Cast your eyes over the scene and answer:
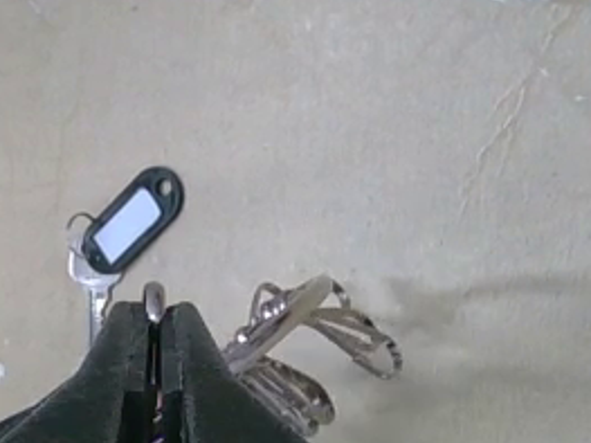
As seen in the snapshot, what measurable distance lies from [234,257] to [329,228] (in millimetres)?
37

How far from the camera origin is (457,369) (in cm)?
26.4

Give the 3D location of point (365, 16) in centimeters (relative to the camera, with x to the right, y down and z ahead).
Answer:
(2.1, -6.4, 28.5)

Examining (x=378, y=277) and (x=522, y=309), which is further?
(x=378, y=277)

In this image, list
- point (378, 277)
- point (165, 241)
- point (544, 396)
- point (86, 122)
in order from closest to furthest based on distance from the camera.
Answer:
point (544, 396)
point (378, 277)
point (165, 241)
point (86, 122)

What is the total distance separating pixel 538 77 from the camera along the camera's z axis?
25.9 centimetres

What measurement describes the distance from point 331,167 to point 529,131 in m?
0.061

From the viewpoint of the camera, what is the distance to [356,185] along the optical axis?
28.3 cm

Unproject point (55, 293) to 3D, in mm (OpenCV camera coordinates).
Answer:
(-95, 28, 340)

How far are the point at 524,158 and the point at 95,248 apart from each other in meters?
0.157

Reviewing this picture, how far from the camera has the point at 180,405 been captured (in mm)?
97

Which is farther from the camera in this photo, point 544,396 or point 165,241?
point 165,241

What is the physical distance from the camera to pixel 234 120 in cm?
30.6

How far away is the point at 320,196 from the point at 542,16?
3.29 inches

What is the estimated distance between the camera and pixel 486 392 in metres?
0.260

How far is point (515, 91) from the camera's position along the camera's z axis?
261 millimetres

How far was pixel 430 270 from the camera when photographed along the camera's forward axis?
27.0 cm

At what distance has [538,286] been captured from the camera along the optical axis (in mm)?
255

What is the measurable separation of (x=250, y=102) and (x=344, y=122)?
36 mm

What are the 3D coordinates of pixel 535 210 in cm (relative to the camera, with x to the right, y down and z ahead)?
(6.6, -0.3, 25.7)

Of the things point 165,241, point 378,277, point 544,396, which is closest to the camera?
point 544,396

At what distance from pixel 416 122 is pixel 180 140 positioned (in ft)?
0.287

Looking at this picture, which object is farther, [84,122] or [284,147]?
[84,122]
